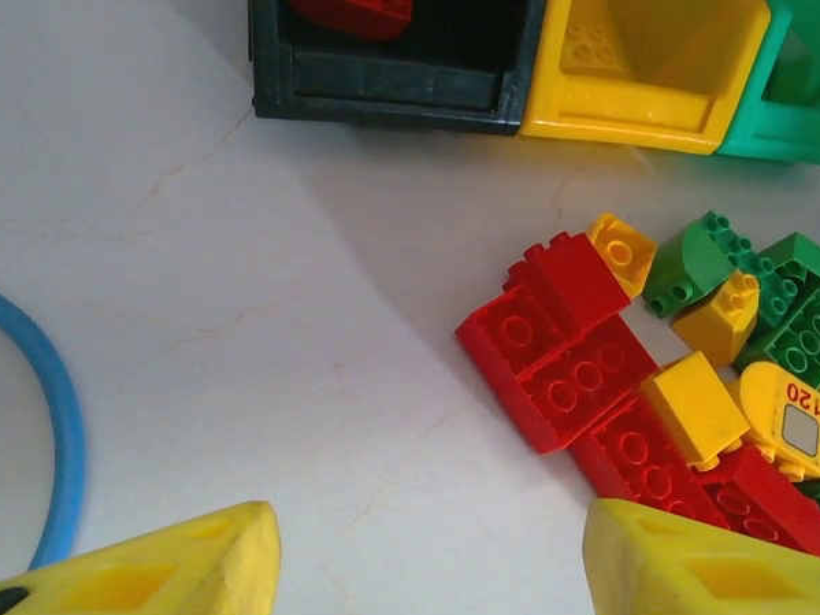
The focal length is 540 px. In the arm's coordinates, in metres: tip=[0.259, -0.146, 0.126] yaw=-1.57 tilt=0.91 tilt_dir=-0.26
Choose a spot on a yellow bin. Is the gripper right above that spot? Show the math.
Yellow bin: at (657, 96)
Where the gripper would land: (333, 548)
Gap right in the picture ~ 0.141 m
Gap up in the picture ~ 0.207 m
Picture right, in the arm's axes = (cos(yaw), sin(yaw)) = (cos(-1.57), sin(-1.57)) = (0.001, -1.000)
Picture up, in the arm's axes = (-sin(yaw), cos(yaw)) = (1.000, 0.001)
Move = gap right * picture right + gap up * picture up = 0.141 * (0.001, -1.000) + 0.207 * (1.000, 0.001) = (0.207, -0.141) m
New position = tip + move = (0.259, -0.146) + (0.207, -0.141) = (0.466, -0.287) m
Length of the move = sqrt(0.207**2 + (-0.141)**2) = 0.250 m
Lined up (within 0.02 m)? 0.250 >= 0.02, so no
